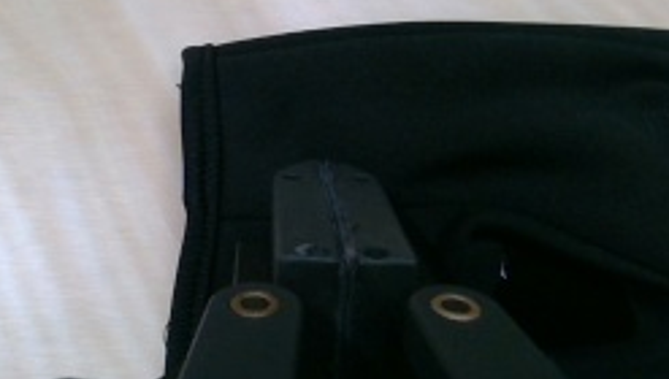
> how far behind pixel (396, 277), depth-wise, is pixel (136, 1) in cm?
roughly 6 centimeters
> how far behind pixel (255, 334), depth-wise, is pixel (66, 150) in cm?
roughly 6 centimeters
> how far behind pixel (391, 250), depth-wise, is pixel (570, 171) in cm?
roughly 3 centimeters
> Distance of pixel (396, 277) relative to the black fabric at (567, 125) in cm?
roughly 6 centimeters
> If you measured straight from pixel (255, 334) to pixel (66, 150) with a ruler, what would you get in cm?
roughly 8 centimeters
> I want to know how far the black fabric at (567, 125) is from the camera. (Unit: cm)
roughly 11 centimeters
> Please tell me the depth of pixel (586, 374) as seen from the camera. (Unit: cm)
roughly 10 centimeters
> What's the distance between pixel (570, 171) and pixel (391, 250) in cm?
roughly 5 centimeters
